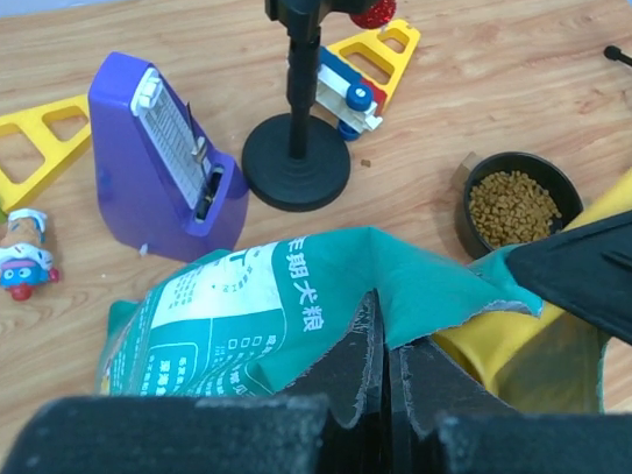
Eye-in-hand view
Is it the point at (x=431, y=232) or the teal bag near (x=239, y=311) that's farther from the camera? the point at (x=431, y=232)
Check the photo: how much farther is the point at (x=313, y=225) than the point at (x=588, y=299)? Report lengths in metres. 0.348 m
Any idea how far the point at (x=588, y=299) is from the point at (x=360, y=136)? Report lengths in metres. 0.412 m
Can you tell if the point at (x=532, y=36) is closer to the camera than the point at (x=73, y=118)? no
what depth is the point at (x=602, y=323) at
Report lengths in metres. 0.155 m
What's the distance from my viewpoint to the point at (x=360, y=136)? Report lengths in metres. 0.549 m
Estimate how far the point at (x=73, y=118) lies from the teal bag near (x=239, y=311) in the physical scene. Report lengths in metres. 0.439 m
